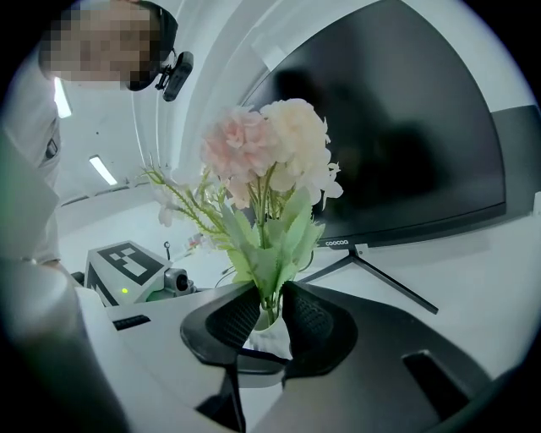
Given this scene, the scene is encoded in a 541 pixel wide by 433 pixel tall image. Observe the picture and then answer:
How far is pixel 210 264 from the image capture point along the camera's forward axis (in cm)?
79.6

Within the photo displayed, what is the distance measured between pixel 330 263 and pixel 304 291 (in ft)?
0.952

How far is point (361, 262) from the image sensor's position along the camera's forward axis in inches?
9.49

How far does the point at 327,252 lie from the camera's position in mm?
378

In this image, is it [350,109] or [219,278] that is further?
[219,278]

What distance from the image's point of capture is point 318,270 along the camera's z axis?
1.047ft

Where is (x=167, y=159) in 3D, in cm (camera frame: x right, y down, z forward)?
(-134.9, -72.9, 131.2)

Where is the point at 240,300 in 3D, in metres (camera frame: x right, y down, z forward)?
(-0.019, 0.053, 0.070)

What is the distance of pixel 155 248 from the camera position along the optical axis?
8.034ft

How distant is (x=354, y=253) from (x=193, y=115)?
4.558ft

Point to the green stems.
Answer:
(270, 292)

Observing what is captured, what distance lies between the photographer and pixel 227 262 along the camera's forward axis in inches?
27.85

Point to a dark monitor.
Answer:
(406, 128)

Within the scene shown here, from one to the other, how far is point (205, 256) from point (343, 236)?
119.4cm

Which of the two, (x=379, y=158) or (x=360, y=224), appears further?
(x=360, y=224)

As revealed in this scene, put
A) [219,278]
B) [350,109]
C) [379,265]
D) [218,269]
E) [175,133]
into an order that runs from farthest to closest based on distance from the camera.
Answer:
[175,133], [218,269], [219,278], [379,265], [350,109]

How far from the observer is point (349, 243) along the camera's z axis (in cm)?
20.4

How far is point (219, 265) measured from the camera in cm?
71.5

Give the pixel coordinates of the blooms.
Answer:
[266,139]

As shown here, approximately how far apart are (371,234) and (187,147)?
5.423 feet
